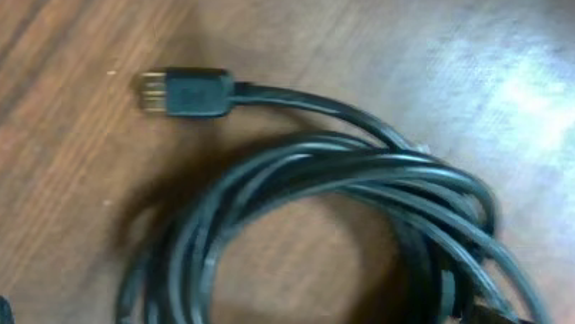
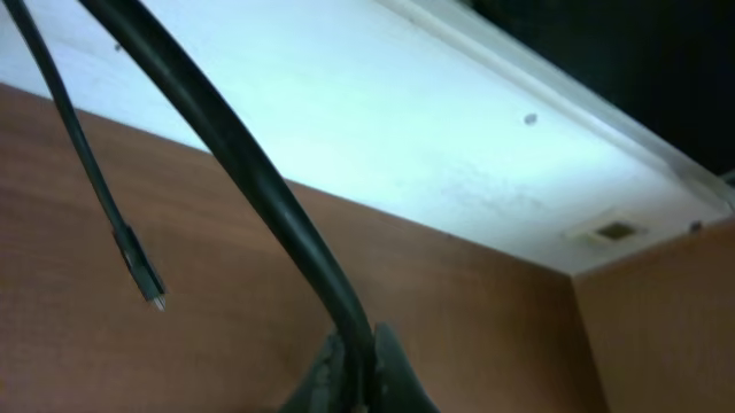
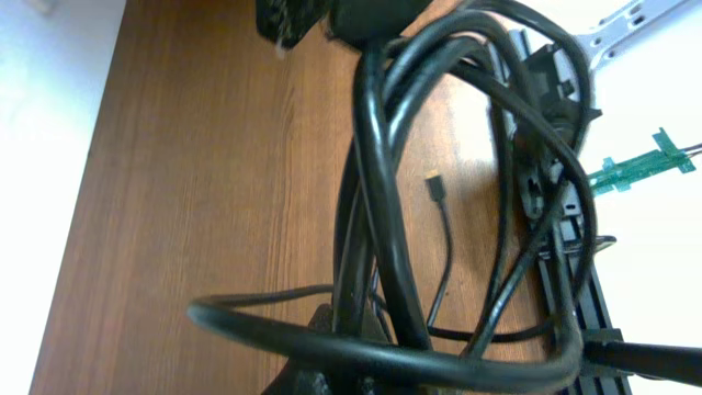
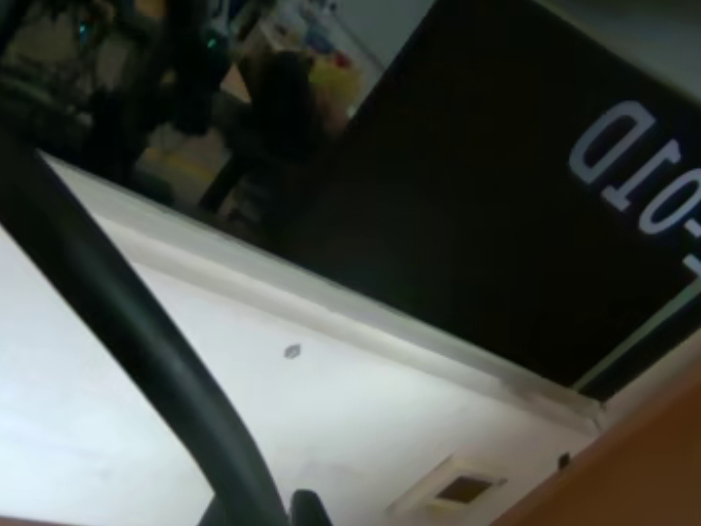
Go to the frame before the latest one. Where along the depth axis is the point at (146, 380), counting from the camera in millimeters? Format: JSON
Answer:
{"value_mm": 500}
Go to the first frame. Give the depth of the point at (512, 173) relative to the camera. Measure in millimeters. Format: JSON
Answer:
{"value_mm": 196}
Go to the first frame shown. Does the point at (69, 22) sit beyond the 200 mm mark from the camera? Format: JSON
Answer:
{"value": false}
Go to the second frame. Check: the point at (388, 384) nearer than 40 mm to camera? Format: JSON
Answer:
{"value": false}
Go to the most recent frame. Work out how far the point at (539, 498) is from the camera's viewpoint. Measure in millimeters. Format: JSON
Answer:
{"value_mm": 1030}
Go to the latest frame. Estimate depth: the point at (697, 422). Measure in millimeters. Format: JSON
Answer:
{"value_mm": 915}
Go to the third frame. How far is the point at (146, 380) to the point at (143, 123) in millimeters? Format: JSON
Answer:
{"value_mm": 451}
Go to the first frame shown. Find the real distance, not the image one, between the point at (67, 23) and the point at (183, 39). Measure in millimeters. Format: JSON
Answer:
{"value_mm": 36}
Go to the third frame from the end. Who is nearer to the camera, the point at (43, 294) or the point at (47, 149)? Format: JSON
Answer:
{"value": "point at (43, 294)"}
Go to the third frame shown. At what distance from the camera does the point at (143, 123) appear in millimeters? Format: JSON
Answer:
{"value_mm": 676}
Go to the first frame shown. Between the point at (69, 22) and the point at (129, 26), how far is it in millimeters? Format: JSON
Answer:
{"value_mm": 18}
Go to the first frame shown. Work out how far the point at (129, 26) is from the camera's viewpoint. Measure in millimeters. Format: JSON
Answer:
{"value_mm": 143}
